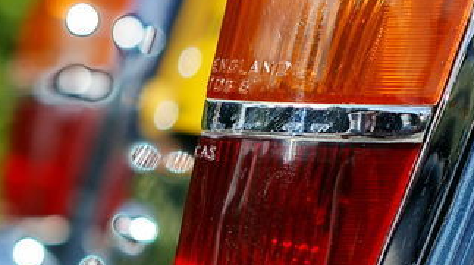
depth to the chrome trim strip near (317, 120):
78 centimeters.
